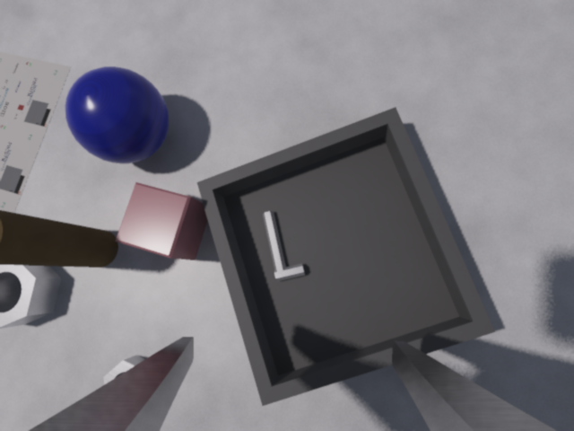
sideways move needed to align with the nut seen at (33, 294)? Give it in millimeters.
Left: 154 millimeters

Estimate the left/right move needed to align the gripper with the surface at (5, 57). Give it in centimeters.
Left: 21.6 centimeters

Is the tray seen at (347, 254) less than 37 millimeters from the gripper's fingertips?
No

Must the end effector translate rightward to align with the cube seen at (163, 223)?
No

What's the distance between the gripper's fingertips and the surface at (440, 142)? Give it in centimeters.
About 14.9 centimeters

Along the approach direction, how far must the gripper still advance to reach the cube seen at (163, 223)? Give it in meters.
About 0.048 meters

